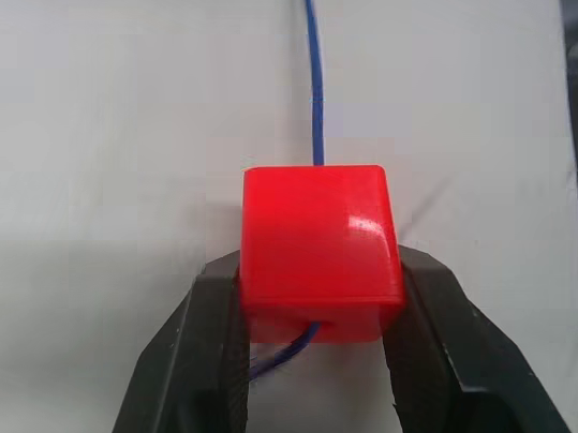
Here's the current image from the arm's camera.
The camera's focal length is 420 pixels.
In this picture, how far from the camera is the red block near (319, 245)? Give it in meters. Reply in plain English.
The camera is separated from the red block near (319, 245) by 0.079 meters.
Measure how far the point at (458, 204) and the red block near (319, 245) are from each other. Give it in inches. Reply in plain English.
Going straight from the point at (458, 204) to the red block near (319, 245) covers 2.1 inches.
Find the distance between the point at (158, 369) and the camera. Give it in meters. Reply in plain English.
In this image, the depth of the point at (158, 369) is roughly 0.063 meters.
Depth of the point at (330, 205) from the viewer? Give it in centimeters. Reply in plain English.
Relative to the camera, the point at (330, 205) sits at a depth of 8.3 centimeters.
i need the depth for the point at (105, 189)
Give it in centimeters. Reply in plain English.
The camera is separated from the point at (105, 189) by 11.4 centimeters.
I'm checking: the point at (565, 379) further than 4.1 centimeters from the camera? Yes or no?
Yes
